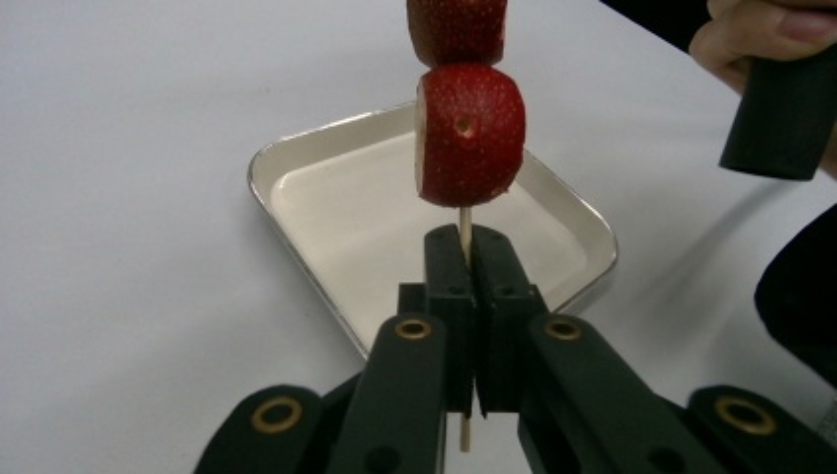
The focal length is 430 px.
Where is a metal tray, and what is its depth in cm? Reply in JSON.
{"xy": [332, 184], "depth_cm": 23.0}
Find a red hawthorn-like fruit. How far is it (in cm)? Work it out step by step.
Location: (468, 101)
Edges: (469, 64), (469, 204)
Size in pixels = 204 − 64 = 140 px
True size ≈ 2.8 cm
Distance from the camera = focal length × true size ÷ size in pixels = 430 × 2.8 ÷ 140 = 8.6 cm
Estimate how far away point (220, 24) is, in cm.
31.3
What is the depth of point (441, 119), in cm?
8.3
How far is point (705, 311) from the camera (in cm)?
22.8
